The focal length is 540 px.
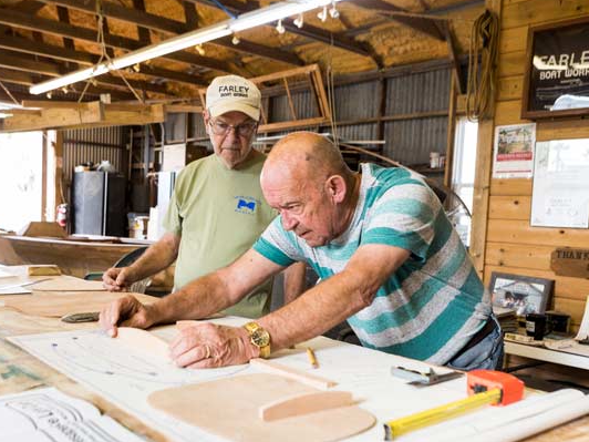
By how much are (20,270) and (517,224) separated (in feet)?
8.99

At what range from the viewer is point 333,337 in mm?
2079

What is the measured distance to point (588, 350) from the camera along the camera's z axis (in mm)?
2699

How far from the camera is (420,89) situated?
8742 millimetres

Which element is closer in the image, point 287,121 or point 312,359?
point 312,359

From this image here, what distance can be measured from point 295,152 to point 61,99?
34.1 ft

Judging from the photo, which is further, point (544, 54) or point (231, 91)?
point (544, 54)

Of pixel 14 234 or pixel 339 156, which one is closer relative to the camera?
pixel 339 156

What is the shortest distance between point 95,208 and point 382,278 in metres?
11.6

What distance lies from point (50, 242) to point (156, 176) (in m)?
8.20

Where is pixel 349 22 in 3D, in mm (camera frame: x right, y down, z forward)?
(814, -3011, 8402)

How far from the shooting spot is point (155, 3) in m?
8.67

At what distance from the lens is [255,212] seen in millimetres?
2297

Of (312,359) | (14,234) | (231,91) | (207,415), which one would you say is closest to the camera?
(207,415)

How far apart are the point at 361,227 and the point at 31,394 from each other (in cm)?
102

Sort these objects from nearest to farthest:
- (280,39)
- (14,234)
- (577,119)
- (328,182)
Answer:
(328,182), (577,119), (14,234), (280,39)

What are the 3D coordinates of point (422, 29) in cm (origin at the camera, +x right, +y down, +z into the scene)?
(173, -262, 765)

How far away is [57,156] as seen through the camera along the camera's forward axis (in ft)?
28.6

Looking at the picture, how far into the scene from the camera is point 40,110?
304 cm

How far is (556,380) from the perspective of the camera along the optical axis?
2.79 m

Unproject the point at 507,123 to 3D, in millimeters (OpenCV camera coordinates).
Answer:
(1237, -567, 3296)

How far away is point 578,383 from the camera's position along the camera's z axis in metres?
2.83

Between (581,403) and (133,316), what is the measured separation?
3.39ft
